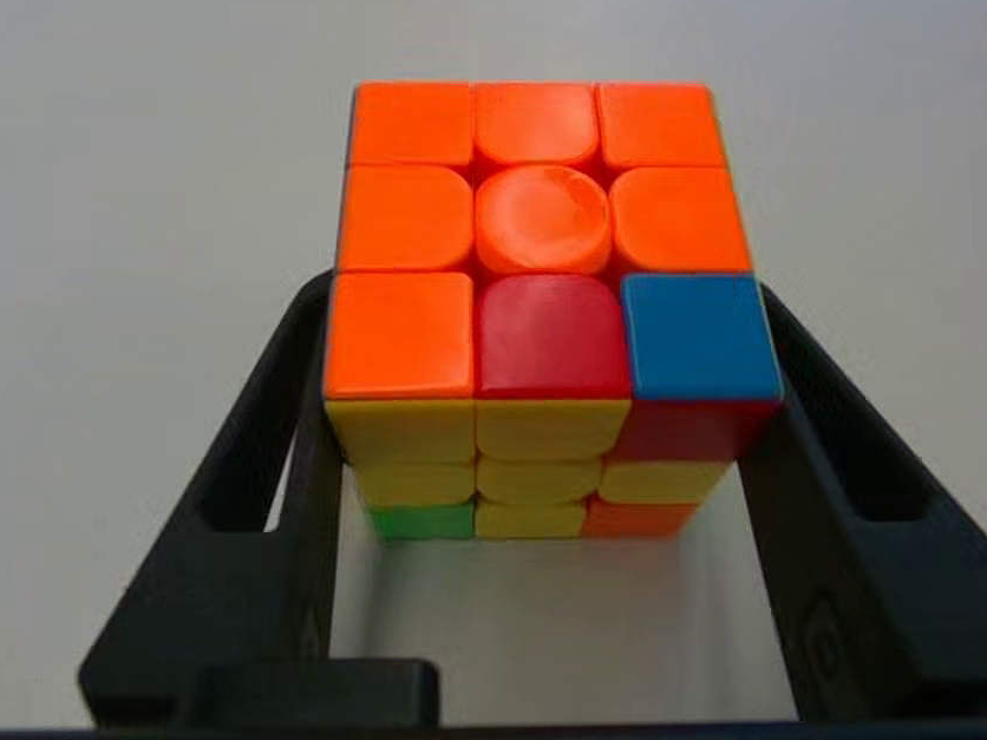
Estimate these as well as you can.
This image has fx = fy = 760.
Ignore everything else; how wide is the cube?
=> Roughly 57 millimetres.
